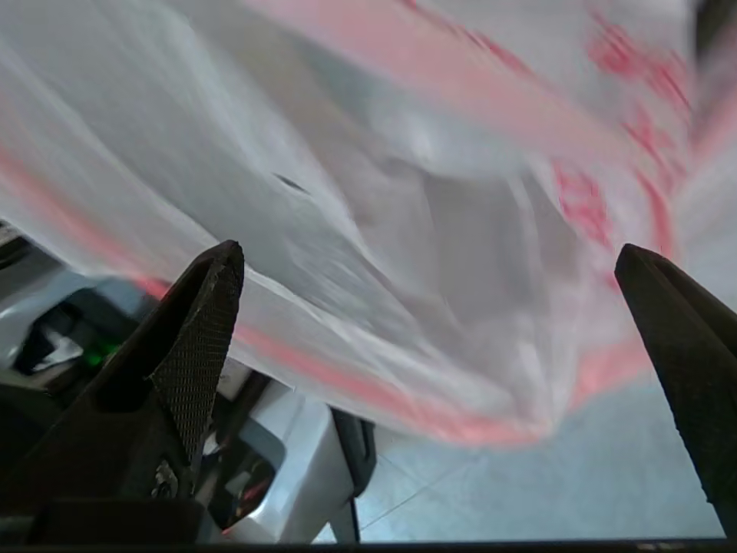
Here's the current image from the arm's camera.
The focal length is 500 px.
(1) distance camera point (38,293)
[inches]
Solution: I'd estimate 19.3 inches.
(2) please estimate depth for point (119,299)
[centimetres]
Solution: Its depth is about 48.3 centimetres.
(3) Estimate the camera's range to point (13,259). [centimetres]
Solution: That's 41.7 centimetres.
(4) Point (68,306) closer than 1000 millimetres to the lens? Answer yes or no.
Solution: yes
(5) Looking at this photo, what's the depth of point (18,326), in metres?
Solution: Close to 0.509 metres.
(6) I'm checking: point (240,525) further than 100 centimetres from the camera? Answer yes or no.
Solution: no
